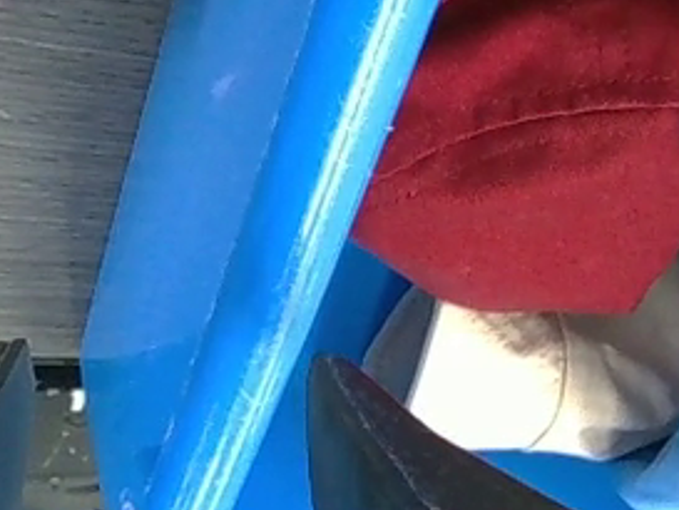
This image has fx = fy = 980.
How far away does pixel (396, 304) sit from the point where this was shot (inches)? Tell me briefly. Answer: About 14.1 inches.
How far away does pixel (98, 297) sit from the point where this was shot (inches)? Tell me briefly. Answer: About 11.2 inches.
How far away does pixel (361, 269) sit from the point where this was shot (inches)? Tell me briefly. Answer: About 13.6 inches.
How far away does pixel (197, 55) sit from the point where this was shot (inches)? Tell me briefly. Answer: About 8.6 inches.
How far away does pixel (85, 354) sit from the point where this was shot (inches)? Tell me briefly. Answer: About 11.4 inches.
